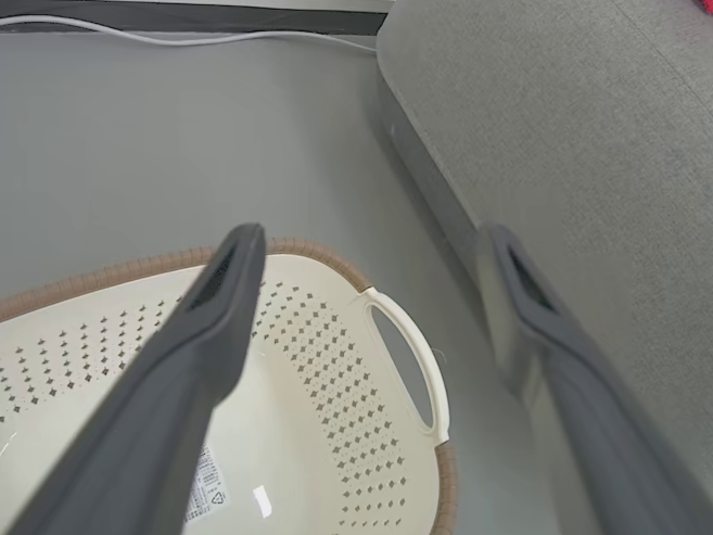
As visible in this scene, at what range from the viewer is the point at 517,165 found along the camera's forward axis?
16.28 inches

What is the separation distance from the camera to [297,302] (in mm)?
386

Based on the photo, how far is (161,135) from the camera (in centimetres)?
48.8

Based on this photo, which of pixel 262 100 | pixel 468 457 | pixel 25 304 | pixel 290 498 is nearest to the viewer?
pixel 25 304

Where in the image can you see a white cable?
(35, 18)

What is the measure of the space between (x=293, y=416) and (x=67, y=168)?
27.6cm

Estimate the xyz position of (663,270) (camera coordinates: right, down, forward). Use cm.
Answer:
(20.0, 0.2, 34.8)

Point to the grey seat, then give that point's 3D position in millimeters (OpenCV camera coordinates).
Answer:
(690,219), at (210, -30, 331)

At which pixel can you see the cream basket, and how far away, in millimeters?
[332, 404], 411 millimeters

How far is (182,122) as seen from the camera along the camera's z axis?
1.659 feet

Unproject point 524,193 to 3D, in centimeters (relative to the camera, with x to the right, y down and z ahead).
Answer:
(13.1, -5.8, 41.4)

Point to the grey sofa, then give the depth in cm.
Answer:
[636, 196], 35.1 cm

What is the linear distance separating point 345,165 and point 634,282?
31.1cm

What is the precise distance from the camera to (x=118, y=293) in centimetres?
29.7

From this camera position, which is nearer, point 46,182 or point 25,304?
point 25,304

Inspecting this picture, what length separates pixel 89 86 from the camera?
1.568 ft

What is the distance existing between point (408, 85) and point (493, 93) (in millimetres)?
101

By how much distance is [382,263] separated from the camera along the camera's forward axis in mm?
532

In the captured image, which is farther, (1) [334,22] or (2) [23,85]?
(1) [334,22]

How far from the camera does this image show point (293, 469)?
419 mm

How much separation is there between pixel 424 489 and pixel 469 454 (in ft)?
0.53
